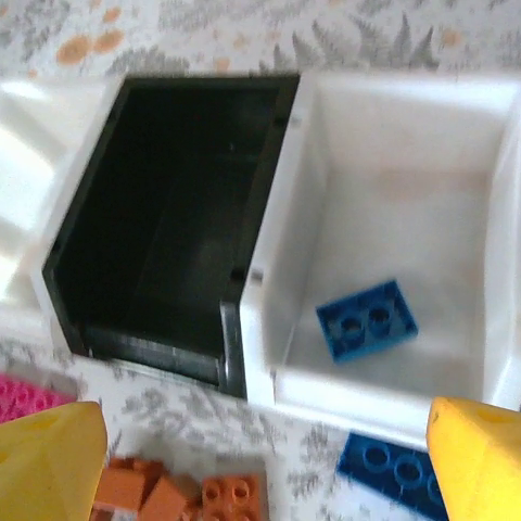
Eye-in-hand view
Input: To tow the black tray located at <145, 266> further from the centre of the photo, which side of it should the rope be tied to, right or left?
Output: Left.
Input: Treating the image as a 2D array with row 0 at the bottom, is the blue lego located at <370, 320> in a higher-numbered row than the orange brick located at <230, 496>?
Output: Yes.
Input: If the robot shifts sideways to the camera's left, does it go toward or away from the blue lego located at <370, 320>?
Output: Away from.
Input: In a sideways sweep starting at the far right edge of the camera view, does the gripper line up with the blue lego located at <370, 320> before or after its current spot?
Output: Before.
